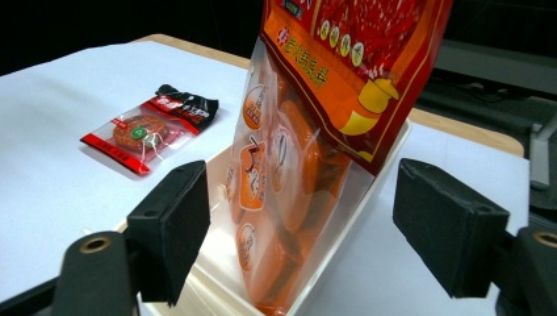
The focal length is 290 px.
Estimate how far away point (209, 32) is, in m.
1.573
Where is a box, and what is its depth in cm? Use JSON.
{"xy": [220, 290], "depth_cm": 18.0}
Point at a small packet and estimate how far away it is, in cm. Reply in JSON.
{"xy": [150, 131], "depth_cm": 35.1}
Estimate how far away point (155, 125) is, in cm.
36.2
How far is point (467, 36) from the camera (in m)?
1.577
